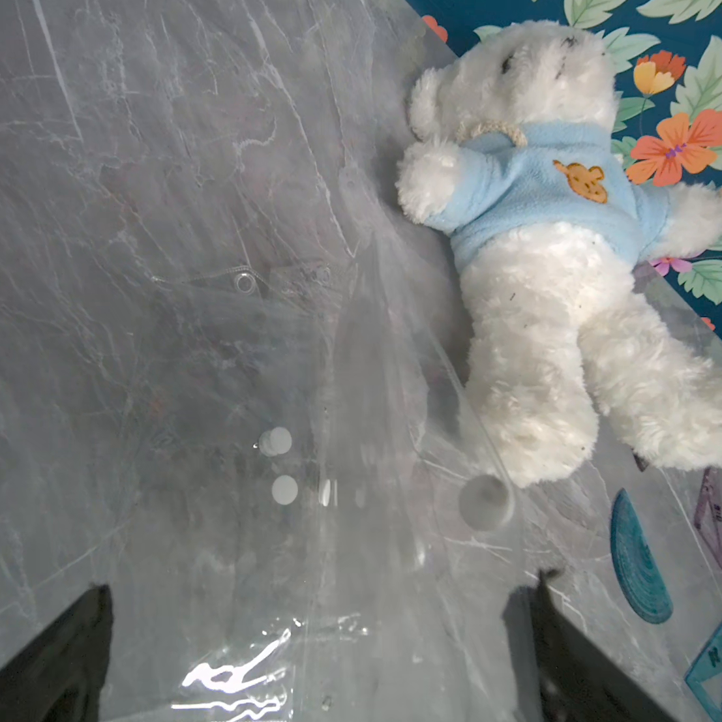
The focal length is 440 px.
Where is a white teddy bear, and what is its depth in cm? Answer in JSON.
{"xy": [511, 178], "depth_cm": 26.3}
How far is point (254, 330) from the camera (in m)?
0.234
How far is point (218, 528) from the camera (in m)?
0.200
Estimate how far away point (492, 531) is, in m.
0.284
